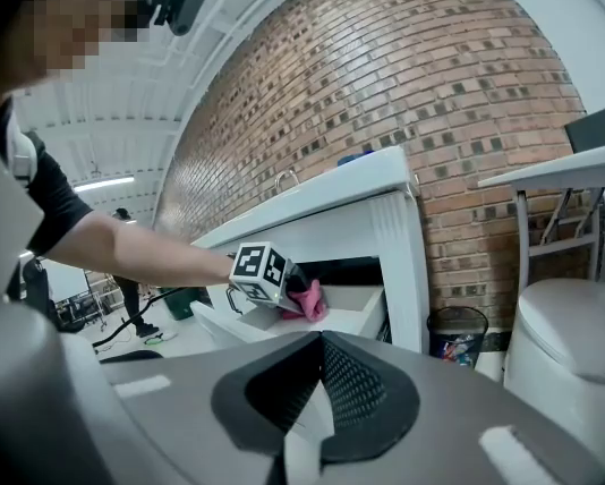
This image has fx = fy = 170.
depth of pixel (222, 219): 155 cm
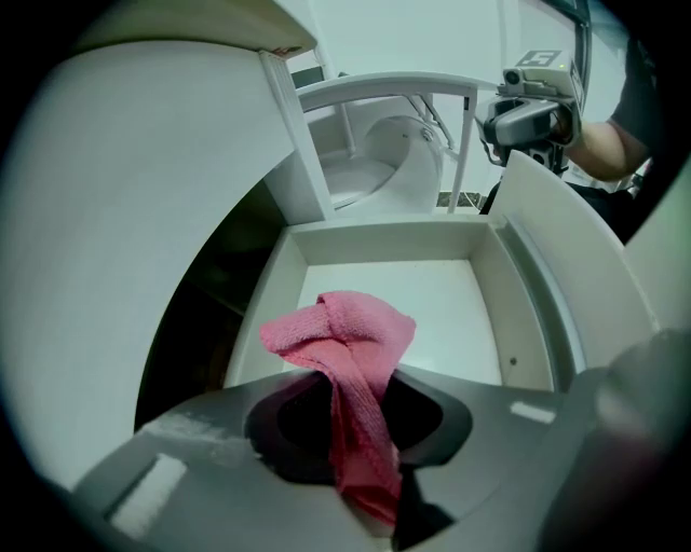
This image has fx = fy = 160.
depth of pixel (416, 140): 42 cm
